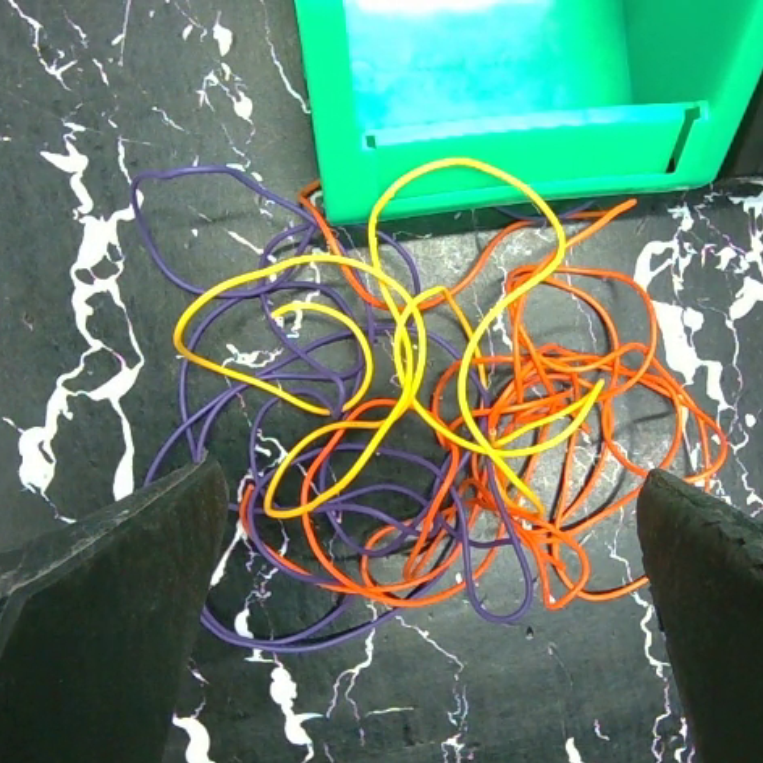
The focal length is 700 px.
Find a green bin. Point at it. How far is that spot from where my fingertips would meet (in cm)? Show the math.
Where the fingertips would meet: at (425, 478), depth: about 14.9 cm
Green bin: at (589, 92), depth: about 23.5 cm
Forward = object depth - fingertip depth = 23.5 - 14.9 = 8.6 cm
Right of the fingertips: about 5.4 cm
Down from the fingertips: about -12.0 cm
Straight-line distance = sqrt(forward^2 + right^2 + down^2) = sqrt(8.6^2 + 5.4^2 + (-12.0)^2) = 15.7 cm
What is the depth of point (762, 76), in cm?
18.9
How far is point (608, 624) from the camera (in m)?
0.252
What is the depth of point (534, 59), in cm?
23.2
